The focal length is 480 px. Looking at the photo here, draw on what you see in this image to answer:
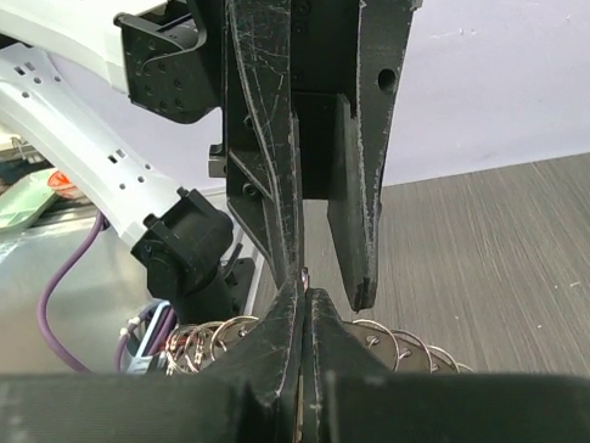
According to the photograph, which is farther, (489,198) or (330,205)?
(489,198)

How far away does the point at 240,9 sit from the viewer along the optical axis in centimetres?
16.6

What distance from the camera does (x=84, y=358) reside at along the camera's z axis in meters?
0.54

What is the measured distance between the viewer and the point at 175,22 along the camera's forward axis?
12.06 inches

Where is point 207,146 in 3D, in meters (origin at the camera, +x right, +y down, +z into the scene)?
(-0.136, -0.116, 0.751)

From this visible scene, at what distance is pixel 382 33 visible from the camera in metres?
0.17

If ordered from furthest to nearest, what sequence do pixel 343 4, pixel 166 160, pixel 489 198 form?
pixel 166 160 → pixel 489 198 → pixel 343 4

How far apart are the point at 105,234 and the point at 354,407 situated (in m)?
0.81

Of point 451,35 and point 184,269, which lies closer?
point 184,269

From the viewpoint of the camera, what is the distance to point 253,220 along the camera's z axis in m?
0.20

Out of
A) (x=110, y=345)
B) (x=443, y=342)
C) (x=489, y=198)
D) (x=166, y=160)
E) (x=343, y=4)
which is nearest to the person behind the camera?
(x=343, y=4)

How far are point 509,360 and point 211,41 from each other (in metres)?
0.34

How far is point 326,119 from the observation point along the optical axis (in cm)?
20.1

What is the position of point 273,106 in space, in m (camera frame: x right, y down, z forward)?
(-0.007, -0.039, 0.165)

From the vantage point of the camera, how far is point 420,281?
501 mm

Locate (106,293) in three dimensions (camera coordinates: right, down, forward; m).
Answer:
(-0.250, 0.096, 0.637)

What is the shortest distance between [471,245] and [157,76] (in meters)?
0.38

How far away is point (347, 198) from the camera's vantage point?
0.17m

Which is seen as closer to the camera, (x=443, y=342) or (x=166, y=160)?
(x=443, y=342)

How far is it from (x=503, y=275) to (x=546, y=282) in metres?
0.04

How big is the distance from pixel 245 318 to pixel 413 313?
17.8cm

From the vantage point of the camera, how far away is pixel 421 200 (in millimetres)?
626

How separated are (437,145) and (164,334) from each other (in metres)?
0.46
